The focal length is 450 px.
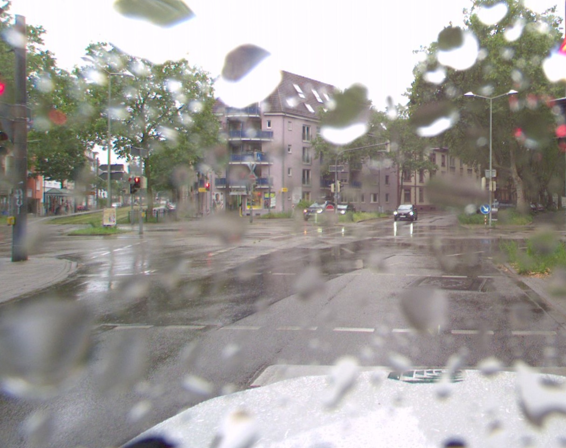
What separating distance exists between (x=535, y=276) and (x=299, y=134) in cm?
5068

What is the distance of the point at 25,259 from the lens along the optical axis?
1531cm

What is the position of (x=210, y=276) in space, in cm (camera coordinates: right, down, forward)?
(-130, 103, 1002)

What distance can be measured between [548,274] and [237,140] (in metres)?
50.7

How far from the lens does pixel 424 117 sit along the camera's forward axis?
3506 centimetres

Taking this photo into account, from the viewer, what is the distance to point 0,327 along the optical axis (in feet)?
22.7

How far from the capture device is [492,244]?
82.4 feet

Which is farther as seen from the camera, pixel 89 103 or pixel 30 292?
pixel 89 103

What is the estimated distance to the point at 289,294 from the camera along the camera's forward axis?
7.66m

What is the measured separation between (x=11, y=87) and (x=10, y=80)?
132 millimetres

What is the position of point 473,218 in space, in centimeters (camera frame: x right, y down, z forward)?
(1331, -30, 2985)

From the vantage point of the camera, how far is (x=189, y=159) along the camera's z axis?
124 ft

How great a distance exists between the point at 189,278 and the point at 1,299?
2.78m

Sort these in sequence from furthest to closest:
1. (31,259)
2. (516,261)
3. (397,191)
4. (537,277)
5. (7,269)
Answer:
(397,191), (31,259), (7,269), (516,261), (537,277)

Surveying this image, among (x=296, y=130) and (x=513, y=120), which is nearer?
(x=513, y=120)

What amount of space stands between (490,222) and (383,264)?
696 inches

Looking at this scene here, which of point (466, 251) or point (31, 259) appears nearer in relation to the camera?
point (31, 259)

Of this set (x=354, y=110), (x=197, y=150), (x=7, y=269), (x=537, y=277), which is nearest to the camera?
(x=537, y=277)

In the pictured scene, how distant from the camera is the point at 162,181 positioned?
216ft

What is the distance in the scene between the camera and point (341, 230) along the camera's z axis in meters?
30.4

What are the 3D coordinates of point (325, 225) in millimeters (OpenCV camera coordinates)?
(2943, 140, 30268)

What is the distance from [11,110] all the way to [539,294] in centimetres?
966

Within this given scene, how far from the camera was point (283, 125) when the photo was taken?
182 ft
